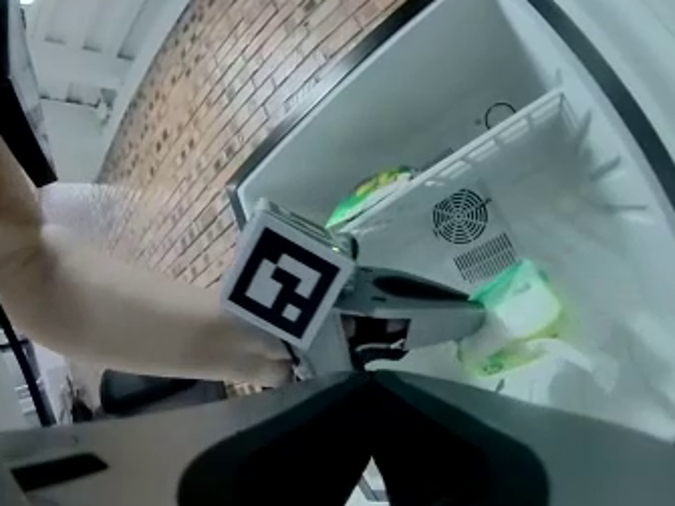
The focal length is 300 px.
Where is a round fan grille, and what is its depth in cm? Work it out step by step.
Location: (458, 216)
Endpoints: (434, 216), (486, 216)
Apparent size = 486 - 434 = 52 px
Actual size ≈ 7.6 cm
Depth = focal length · actual size / apparent size = 300 · 7.6 / 52 = 43.8 cm
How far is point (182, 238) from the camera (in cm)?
106.9
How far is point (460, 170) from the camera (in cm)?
31.6
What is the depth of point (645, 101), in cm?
11.4
